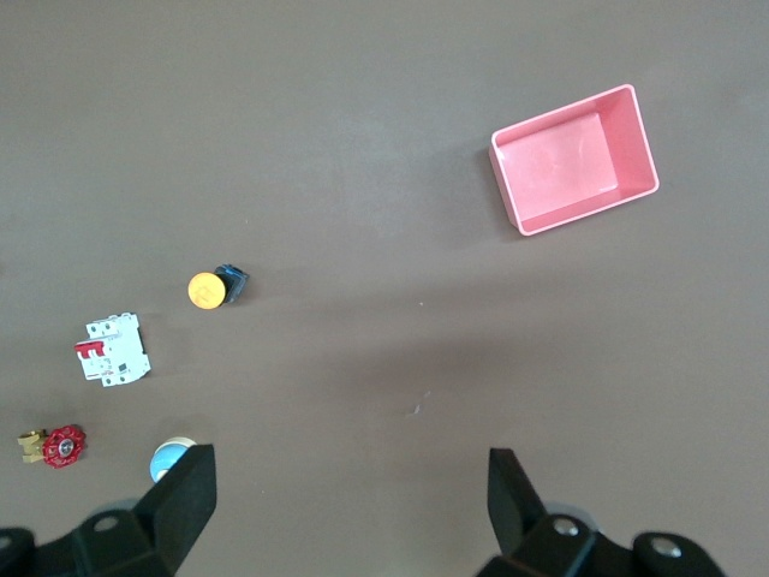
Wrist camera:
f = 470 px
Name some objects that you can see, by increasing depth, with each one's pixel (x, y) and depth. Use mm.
pink plastic box: [589, 156], 523 mm
white circuit breaker: [113, 354], 524 mm

